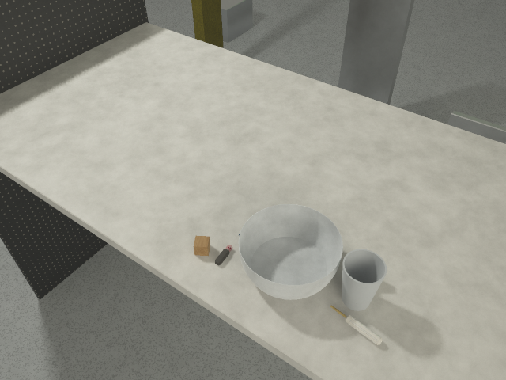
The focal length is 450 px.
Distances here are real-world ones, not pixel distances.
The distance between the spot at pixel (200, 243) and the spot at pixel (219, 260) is 55 mm.
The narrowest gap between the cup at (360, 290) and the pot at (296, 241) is 11 mm.
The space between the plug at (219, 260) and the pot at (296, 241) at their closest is 38 mm.
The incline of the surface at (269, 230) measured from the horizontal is 65 degrees.
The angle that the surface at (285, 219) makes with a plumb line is 14 degrees.
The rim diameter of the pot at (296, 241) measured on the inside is 209 mm.
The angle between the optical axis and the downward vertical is 46 degrees.
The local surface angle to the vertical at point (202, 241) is 90 degrees.
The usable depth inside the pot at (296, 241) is 83 mm.
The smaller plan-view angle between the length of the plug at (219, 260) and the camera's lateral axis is 59 degrees.
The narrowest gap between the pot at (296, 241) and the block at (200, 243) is 77 mm.
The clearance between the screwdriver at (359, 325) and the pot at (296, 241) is 35 mm.
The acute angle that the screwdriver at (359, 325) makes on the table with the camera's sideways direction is 43 degrees.
